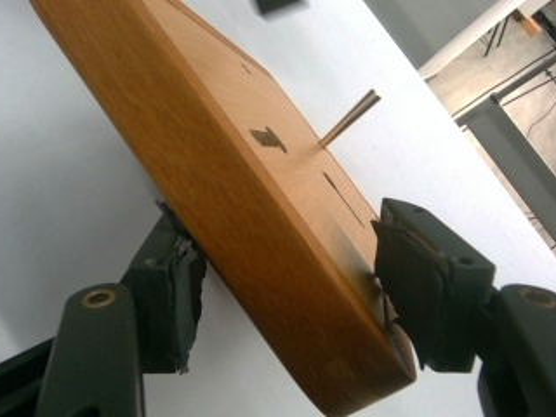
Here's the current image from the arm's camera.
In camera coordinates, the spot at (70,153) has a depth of 15.9 centimeters.
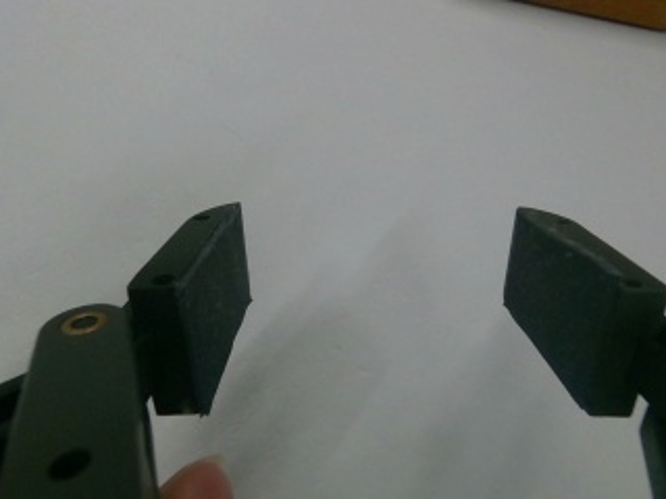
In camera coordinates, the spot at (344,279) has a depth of 14.1 centimeters.
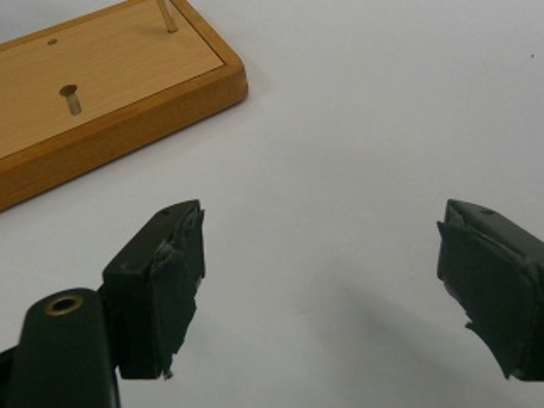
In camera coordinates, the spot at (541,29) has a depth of 21.1 centimeters.
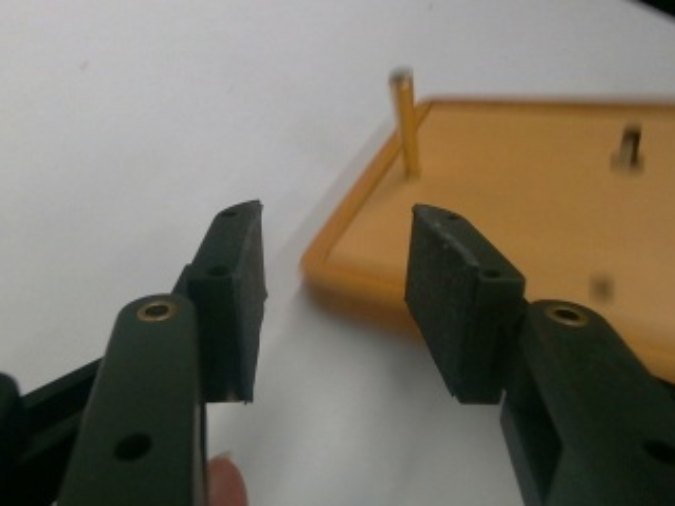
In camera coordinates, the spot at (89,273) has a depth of 15.2 centimeters.
